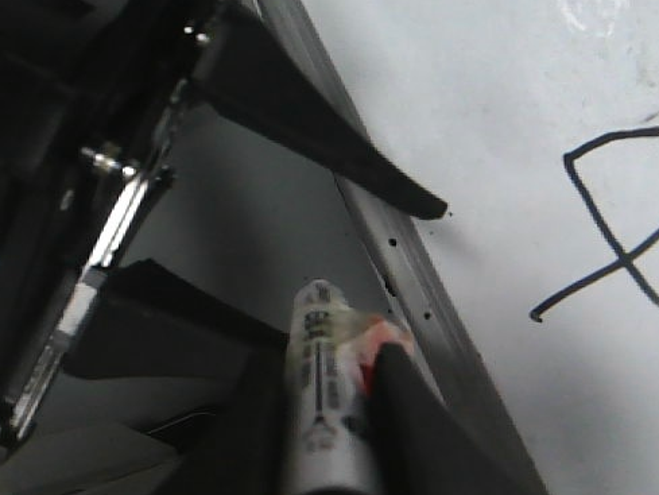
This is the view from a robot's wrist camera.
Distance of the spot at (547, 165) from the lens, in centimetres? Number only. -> 21.8
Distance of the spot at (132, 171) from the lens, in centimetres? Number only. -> 15.8
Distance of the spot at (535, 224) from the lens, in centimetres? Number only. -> 22.2
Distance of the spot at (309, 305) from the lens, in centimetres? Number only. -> 13.4
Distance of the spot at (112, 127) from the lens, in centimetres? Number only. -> 15.4
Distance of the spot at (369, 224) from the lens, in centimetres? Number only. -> 26.8
